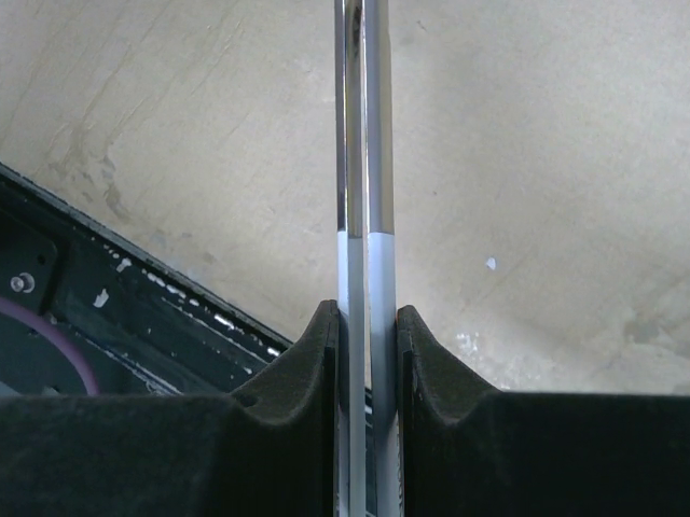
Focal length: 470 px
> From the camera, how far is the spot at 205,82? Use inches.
Looks like 10.5 in.
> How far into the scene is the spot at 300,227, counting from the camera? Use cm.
Looks like 26.4 cm.
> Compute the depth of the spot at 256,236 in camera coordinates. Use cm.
The camera is 27.2 cm from the spot at 256,236.
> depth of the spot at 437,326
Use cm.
Looks like 24.9 cm.
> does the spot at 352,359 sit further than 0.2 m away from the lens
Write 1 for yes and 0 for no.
0
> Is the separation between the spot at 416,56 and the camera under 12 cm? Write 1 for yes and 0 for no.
0
